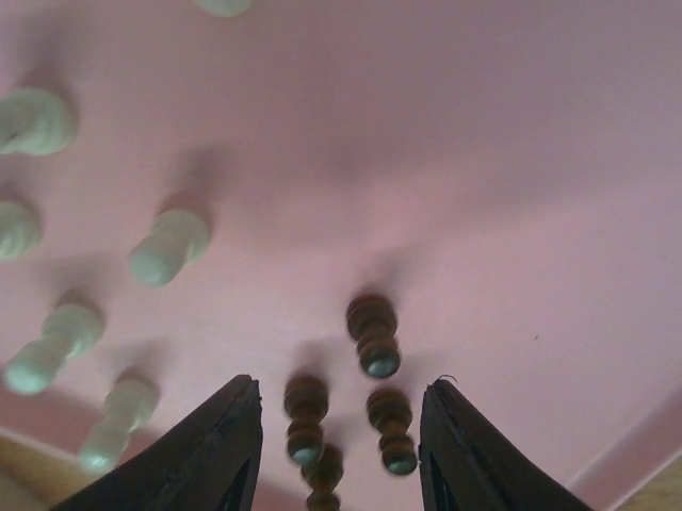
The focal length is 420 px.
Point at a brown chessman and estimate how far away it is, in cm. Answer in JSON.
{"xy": [389, 412], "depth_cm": 13.9}
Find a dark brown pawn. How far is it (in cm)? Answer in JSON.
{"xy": [306, 394], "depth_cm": 13.7}
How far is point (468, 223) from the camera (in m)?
0.125
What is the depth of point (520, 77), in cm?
11.0
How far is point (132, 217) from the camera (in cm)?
11.9
